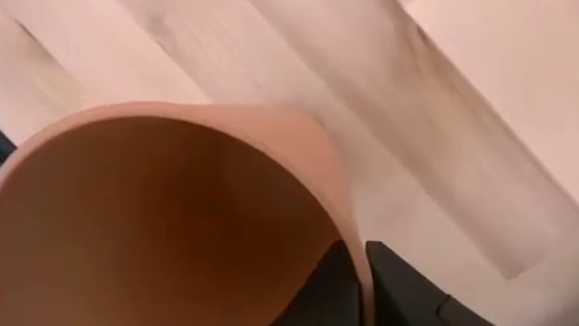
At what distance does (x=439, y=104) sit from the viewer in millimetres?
187

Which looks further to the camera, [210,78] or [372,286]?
[210,78]

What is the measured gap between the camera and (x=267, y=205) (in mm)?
193

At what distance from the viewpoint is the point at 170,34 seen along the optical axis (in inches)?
8.32

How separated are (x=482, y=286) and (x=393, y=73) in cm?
10.9

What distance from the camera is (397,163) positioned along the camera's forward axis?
7.74 inches

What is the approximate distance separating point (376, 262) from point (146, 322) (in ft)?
0.25

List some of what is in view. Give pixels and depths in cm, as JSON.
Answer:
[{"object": "orange-brown cup", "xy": [155, 226], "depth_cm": 15.2}]

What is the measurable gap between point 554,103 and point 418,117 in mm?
56

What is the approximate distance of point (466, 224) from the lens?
0.638 feet

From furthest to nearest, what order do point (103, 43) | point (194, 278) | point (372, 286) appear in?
1. point (103, 43)
2. point (194, 278)
3. point (372, 286)

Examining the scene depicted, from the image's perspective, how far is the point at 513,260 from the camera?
0.19 meters

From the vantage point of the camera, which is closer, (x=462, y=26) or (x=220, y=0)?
(x=462, y=26)

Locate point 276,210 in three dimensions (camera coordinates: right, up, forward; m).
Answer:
(-0.005, -0.021, 0.192)

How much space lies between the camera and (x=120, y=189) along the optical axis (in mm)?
133

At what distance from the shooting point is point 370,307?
83 mm

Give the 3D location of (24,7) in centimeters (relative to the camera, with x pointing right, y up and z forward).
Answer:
(-12.9, 7.6, 22.8)

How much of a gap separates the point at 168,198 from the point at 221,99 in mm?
69
